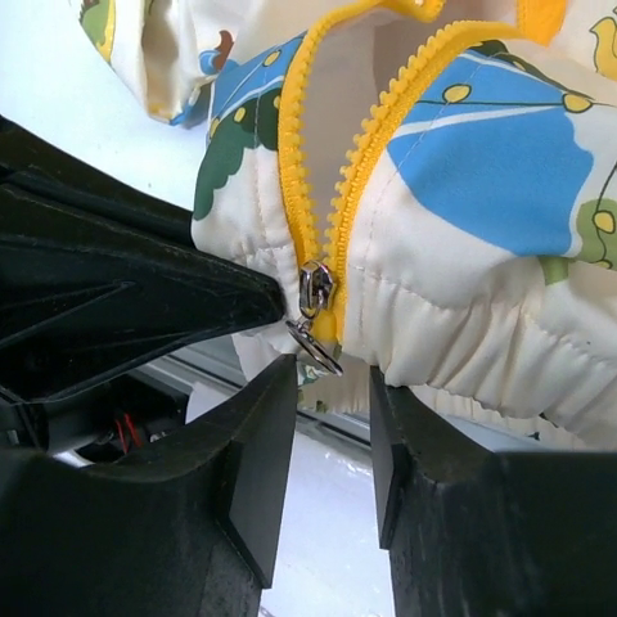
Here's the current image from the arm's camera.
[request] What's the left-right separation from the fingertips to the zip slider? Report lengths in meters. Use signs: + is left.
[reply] 0.003
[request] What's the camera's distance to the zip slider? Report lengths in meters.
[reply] 0.122
